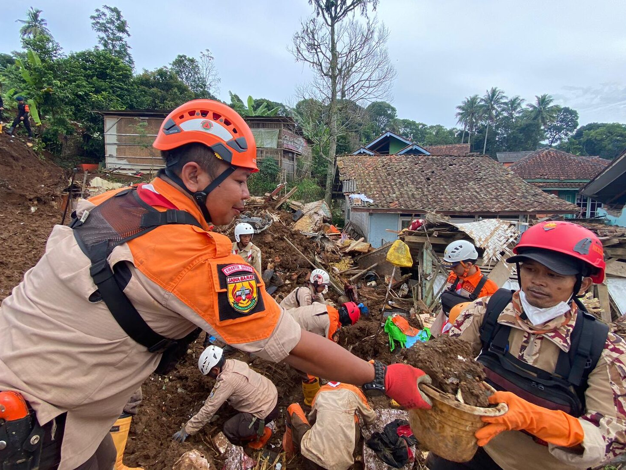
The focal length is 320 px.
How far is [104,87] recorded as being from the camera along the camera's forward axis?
1949 centimetres

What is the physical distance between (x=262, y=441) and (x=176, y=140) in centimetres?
399

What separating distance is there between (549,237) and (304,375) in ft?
12.9

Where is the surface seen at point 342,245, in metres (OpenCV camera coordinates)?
(1.15, 0.42, 12.92)

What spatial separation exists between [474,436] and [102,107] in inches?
926

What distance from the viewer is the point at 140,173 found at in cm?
1780

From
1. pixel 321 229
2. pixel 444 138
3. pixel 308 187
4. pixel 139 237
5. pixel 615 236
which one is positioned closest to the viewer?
pixel 139 237

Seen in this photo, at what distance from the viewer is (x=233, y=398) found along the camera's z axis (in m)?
3.78

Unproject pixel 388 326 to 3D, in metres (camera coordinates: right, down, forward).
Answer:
(1.55, 1.86, 6.63)

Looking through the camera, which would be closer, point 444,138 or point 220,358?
point 220,358

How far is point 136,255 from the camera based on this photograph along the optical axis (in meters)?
1.19

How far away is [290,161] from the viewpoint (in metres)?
23.1

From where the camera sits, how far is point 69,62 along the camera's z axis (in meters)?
18.3

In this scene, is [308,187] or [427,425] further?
[308,187]

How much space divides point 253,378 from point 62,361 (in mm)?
2952

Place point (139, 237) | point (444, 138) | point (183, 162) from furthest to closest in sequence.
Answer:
point (444, 138) → point (183, 162) → point (139, 237)

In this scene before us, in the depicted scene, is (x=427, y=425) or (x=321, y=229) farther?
(x=321, y=229)

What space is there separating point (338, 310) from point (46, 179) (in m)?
13.2

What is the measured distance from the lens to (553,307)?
188cm

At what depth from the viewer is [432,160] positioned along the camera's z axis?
20.0 metres

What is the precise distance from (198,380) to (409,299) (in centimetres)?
592

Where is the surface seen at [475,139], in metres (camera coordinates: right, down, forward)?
(26.28, -15.38, 52.62)

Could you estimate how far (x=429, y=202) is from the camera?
15663mm
